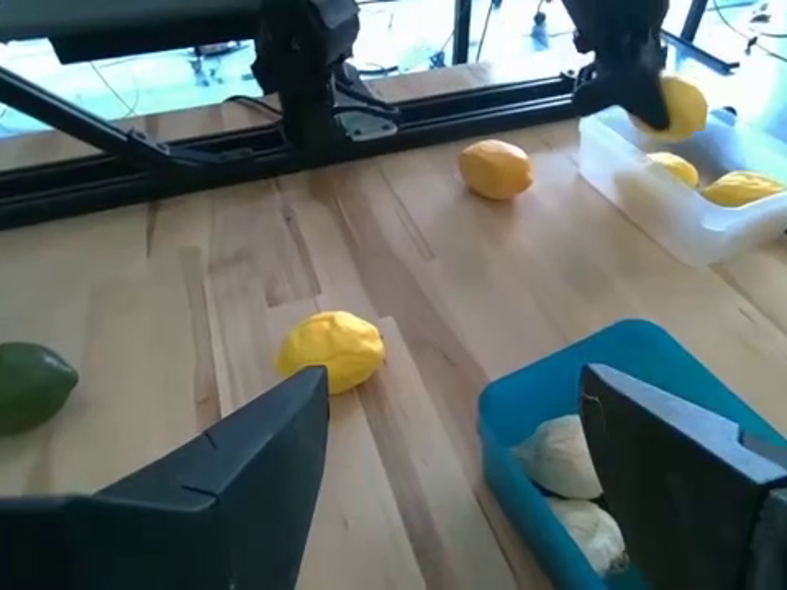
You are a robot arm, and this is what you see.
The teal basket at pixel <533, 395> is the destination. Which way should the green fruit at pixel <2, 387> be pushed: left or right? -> right
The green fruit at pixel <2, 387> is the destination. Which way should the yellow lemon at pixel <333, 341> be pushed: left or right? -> left
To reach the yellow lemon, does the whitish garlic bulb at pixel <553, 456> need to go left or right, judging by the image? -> left
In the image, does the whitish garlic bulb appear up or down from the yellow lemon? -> down
